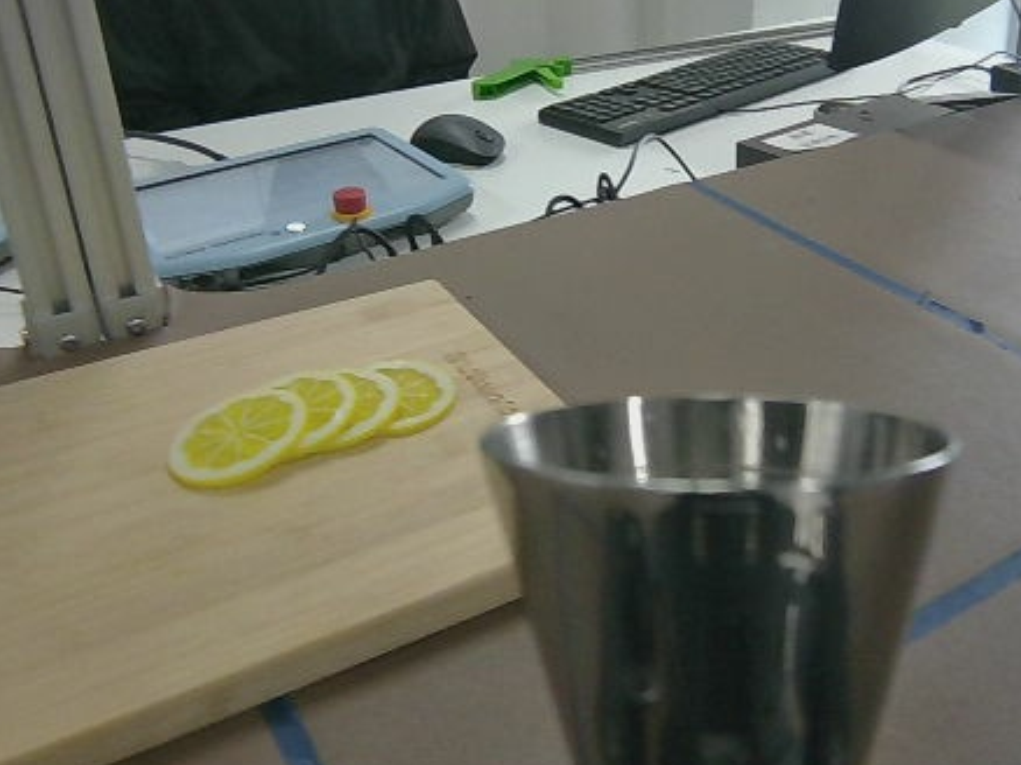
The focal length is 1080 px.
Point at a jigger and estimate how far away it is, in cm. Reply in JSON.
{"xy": [721, 551], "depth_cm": 10.0}
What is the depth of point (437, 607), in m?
0.382
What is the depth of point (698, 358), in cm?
56.2
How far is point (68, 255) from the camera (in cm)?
54.5
